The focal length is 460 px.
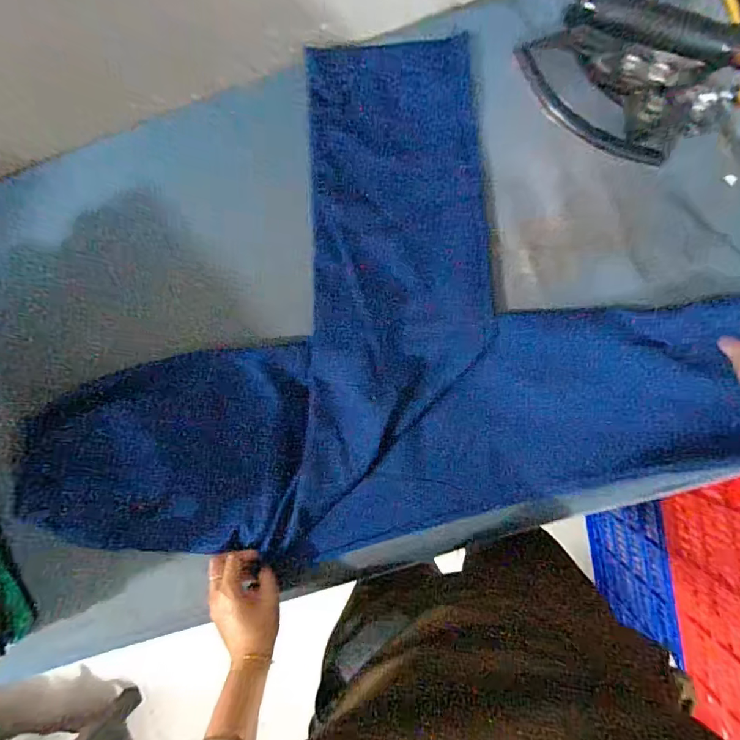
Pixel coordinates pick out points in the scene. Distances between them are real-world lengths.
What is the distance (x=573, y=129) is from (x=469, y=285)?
8.03 inches

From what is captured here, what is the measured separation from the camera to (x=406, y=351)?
1.776 ft

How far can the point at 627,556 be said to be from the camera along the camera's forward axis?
1035mm

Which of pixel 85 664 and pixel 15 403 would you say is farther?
pixel 85 664

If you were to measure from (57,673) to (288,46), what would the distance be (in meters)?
1.759

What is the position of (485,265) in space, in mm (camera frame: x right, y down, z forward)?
(135, -119, 540)

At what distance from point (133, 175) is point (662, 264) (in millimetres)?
621

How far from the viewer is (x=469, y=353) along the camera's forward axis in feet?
1.752

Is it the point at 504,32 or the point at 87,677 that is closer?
the point at 504,32

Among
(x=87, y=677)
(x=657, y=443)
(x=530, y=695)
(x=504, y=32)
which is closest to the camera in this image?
(x=530, y=695)

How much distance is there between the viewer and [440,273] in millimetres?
549

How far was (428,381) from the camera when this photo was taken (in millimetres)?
538

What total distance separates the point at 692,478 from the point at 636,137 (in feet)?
1.220

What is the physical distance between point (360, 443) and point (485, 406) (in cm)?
15.3

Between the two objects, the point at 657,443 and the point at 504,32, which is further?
the point at 504,32

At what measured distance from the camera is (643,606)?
0.974 meters

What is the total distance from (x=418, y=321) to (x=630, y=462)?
28.6cm

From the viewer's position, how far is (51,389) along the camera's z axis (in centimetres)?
64.1

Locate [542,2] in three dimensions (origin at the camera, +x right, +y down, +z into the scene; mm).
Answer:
(188, -393, 524)

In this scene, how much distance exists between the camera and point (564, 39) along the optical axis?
50.4 cm

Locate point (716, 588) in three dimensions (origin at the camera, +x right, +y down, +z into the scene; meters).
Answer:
(0.566, 0.356, 0.708)

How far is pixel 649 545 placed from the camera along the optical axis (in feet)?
3.052

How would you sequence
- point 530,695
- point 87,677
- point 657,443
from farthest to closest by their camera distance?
point 87,677 → point 657,443 → point 530,695
